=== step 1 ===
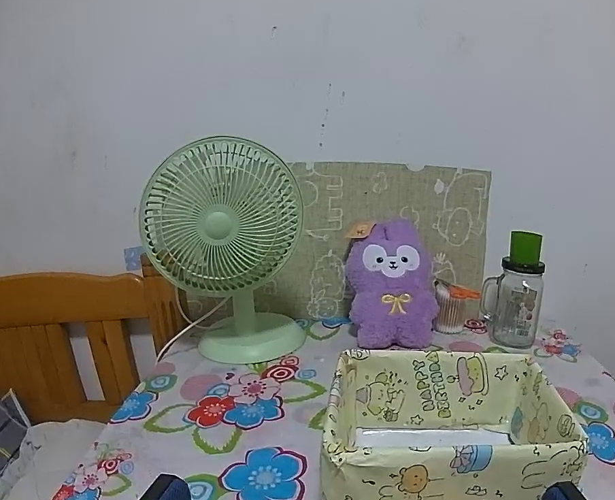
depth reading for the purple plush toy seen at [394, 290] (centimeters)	62.8
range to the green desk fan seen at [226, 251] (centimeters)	52.9
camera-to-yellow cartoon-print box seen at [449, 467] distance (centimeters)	23.3
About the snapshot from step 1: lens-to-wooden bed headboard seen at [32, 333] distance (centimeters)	78.7
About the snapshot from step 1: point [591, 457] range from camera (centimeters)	32.3
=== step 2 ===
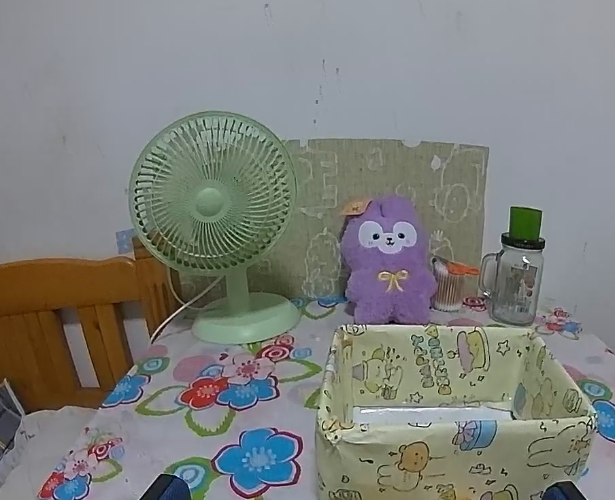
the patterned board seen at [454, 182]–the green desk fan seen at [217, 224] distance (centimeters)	42.2
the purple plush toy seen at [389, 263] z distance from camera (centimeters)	62.1
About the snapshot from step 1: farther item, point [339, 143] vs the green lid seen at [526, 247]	point [339, 143]
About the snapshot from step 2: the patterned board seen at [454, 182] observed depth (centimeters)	70.5
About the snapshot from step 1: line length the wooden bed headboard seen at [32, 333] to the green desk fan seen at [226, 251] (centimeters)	60.1
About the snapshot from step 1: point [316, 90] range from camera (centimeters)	70.0
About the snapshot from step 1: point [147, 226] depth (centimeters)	53.3
